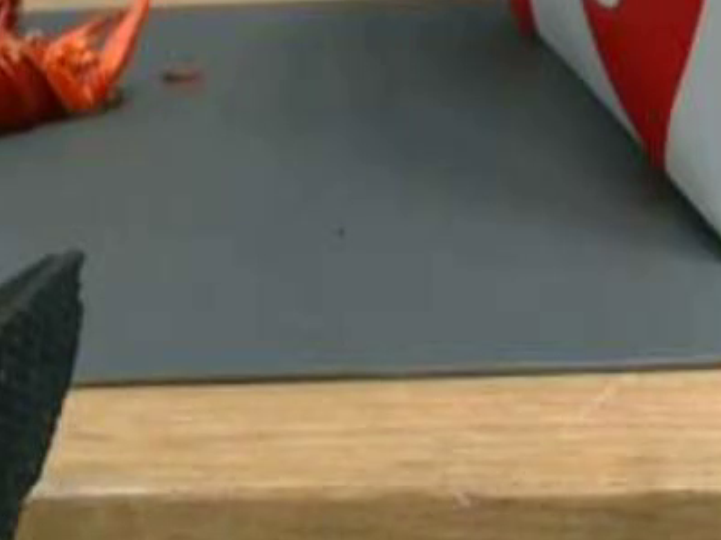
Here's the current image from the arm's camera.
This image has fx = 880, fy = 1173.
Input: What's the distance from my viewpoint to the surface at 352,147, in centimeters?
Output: 31.3 cm.
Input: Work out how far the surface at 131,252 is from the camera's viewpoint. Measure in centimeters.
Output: 24.5 cm.
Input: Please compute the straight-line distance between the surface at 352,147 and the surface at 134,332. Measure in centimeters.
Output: 12.5 cm.
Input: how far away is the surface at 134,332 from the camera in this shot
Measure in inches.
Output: 8.2 in.
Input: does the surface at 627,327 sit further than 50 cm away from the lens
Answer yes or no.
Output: No.
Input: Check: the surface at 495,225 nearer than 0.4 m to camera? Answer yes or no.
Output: Yes.
